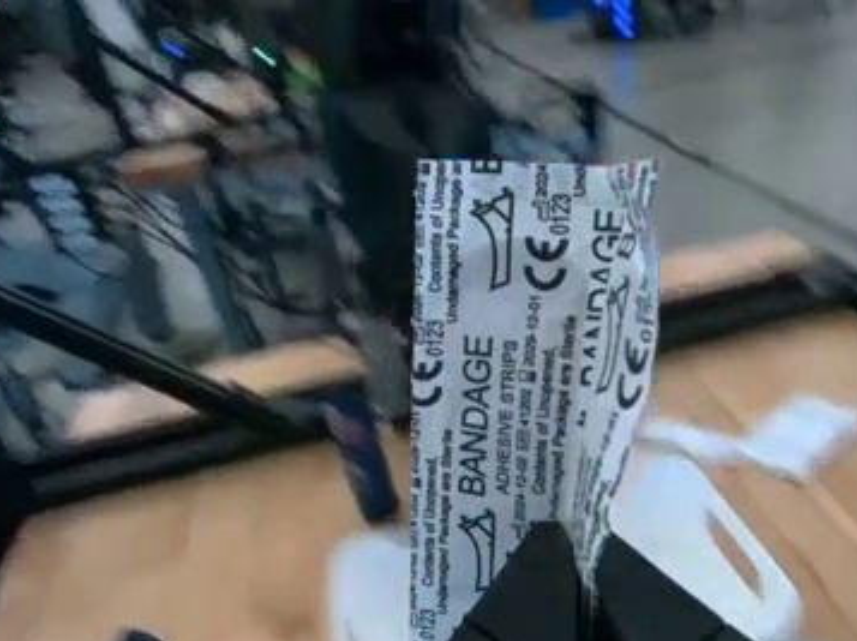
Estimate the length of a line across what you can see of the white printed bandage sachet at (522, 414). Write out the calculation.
True size ≈ 2.9 cm
Edges: (414, 412), (637, 417)
Size in the image = √((637 − 414)² + (417 − 412)²) = 223 px
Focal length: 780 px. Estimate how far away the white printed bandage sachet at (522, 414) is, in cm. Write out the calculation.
Depth = focal length × true size / size in the image = 780 × 2.9 / 223 = 10.1 cm
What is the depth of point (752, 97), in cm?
440.3
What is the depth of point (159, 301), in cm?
228.2
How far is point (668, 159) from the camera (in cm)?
377.9
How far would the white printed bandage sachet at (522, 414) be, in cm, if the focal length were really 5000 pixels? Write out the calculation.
Depth = focal length × true size / size in the image = 5000 × 2.9 / 223 = 65.0 cm
